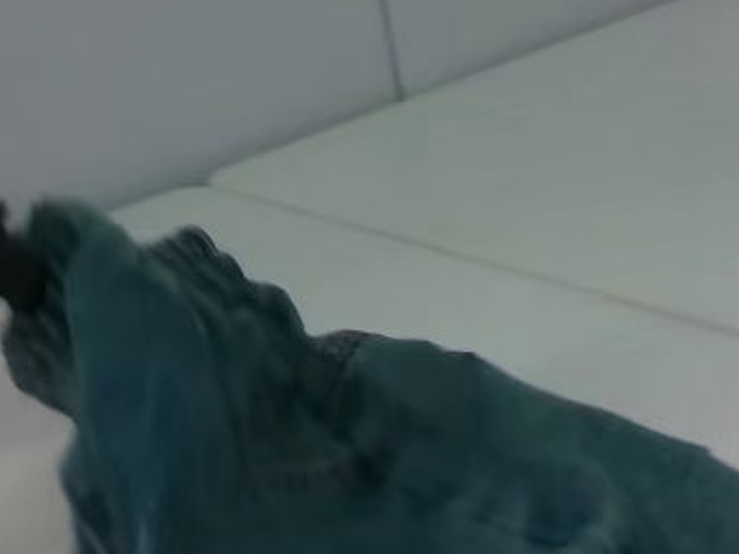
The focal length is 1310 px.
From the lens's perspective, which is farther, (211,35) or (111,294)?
(211,35)

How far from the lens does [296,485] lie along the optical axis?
0.453 meters

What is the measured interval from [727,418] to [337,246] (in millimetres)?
307

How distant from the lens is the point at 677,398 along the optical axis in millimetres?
527

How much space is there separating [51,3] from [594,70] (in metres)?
0.431

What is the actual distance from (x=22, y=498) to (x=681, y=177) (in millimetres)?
423

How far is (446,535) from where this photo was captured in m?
0.433

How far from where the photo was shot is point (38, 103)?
870mm

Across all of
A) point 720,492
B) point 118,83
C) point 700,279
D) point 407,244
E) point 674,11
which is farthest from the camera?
point 674,11

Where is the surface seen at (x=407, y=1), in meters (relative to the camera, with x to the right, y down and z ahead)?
(0.030, -0.216, 1.020)

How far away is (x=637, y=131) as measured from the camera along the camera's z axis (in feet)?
2.856

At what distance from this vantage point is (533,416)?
46.1 centimetres

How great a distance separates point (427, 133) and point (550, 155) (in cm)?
13.1

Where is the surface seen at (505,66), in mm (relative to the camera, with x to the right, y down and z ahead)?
(114, -178, 1101)

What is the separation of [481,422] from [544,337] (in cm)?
14.7

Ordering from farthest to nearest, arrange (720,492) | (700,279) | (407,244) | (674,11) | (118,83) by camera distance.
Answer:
1. (674,11)
2. (118,83)
3. (407,244)
4. (700,279)
5. (720,492)

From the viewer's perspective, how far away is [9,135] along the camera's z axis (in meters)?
0.865

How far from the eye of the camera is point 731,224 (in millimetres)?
688

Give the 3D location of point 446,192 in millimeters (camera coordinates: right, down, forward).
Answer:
(48, -53, 822)

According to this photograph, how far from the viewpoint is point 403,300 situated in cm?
66.8

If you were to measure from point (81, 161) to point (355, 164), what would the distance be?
0.621 ft

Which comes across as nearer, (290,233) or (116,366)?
(116,366)

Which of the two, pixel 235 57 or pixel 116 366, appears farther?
pixel 235 57
